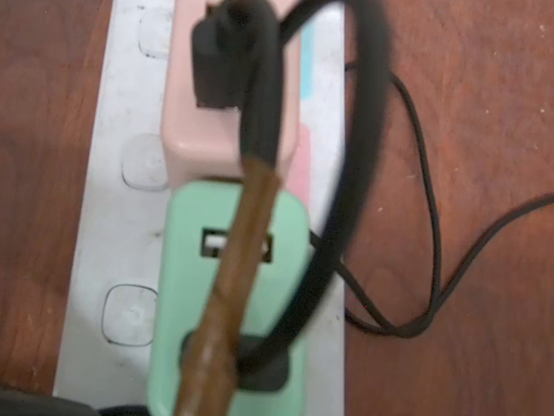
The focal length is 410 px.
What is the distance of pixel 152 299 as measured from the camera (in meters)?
0.127

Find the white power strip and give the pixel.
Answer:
[101,204]

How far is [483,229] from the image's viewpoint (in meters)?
0.167

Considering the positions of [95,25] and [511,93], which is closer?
[95,25]

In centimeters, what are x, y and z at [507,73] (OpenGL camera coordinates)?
(9.3, 5.0, -19.2)

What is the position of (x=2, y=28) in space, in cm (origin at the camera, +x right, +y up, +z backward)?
(-10.9, 6.6, -15.4)

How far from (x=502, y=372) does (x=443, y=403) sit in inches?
0.95

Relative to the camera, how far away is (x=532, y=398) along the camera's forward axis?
0.493 ft

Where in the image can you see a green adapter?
(190,294)

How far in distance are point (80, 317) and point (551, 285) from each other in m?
0.168

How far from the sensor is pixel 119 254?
130 millimetres

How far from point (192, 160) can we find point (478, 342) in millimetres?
121

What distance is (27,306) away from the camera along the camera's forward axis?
0.125 meters

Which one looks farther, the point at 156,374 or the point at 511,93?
the point at 511,93

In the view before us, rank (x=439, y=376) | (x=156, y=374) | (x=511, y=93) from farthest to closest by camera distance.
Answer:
(x=511, y=93) → (x=439, y=376) → (x=156, y=374)

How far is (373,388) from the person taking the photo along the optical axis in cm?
14.0

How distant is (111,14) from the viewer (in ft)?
0.521

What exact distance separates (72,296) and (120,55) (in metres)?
0.086

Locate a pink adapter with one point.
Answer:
(207, 141)

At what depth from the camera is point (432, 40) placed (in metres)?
0.190
